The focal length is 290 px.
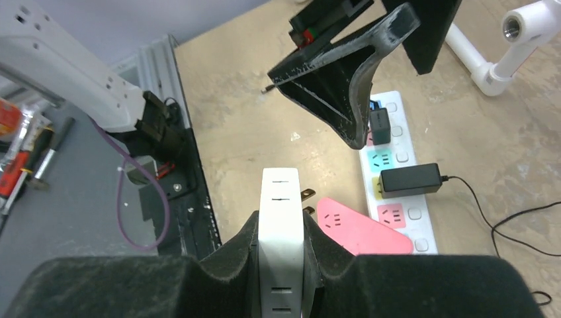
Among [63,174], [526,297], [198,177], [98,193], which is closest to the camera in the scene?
[526,297]

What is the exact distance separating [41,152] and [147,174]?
0.33 metres

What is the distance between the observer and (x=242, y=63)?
1.946ft

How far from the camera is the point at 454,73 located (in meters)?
0.48

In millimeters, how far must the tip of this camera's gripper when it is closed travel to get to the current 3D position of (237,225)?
348

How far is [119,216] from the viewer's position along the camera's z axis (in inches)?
20.96

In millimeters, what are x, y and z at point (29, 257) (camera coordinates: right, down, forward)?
(-497, 182, 550)

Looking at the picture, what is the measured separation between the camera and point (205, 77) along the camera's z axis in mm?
605

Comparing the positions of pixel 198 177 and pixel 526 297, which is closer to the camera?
pixel 526 297

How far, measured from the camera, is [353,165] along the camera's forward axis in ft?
1.53

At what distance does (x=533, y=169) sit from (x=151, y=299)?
52.1 centimetres

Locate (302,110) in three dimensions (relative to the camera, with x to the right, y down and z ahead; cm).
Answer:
(2.9, -9.4, 52.2)

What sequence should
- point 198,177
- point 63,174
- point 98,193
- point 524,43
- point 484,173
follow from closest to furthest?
1. point 524,43
2. point 484,173
3. point 198,177
4. point 98,193
5. point 63,174

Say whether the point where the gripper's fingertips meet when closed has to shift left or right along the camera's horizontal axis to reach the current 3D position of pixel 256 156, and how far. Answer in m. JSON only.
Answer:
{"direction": "left", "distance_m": 0.051}

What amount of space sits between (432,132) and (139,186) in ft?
1.72

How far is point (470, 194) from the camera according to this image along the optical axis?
410mm

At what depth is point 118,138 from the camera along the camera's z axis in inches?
17.29

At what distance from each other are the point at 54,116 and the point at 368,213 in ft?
2.39

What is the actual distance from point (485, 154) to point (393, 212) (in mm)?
171

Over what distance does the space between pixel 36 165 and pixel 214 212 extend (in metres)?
0.43

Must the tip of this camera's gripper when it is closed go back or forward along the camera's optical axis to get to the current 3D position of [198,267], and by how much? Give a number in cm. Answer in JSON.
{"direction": "back", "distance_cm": 11.3}

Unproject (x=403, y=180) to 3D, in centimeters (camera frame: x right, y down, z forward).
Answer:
(15.0, 2.2, 36.5)

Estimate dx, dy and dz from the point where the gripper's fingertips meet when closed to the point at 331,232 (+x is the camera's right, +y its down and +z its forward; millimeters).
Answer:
(63, 69, 243)

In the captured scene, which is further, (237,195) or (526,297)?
(237,195)

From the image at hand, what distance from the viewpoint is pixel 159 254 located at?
19.15 inches

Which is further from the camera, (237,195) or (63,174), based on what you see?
(63,174)

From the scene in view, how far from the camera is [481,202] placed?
0.40 meters
